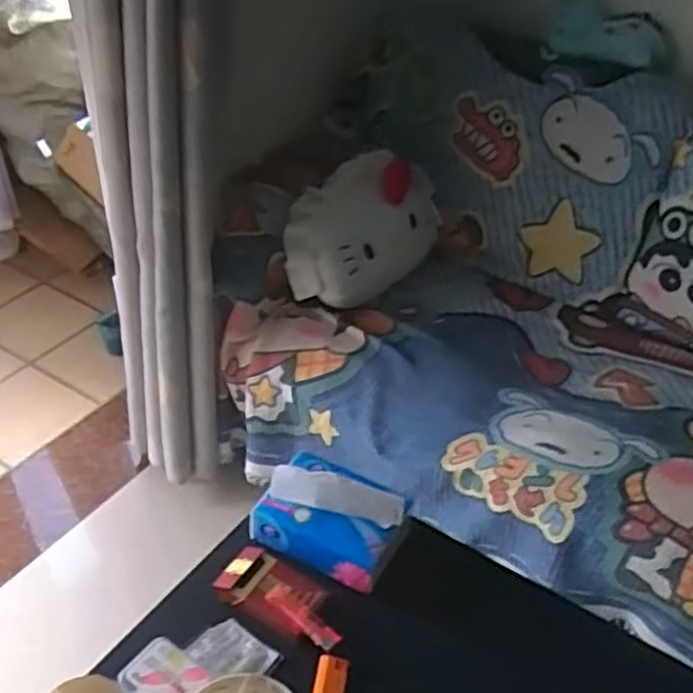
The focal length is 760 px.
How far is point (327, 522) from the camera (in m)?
0.73
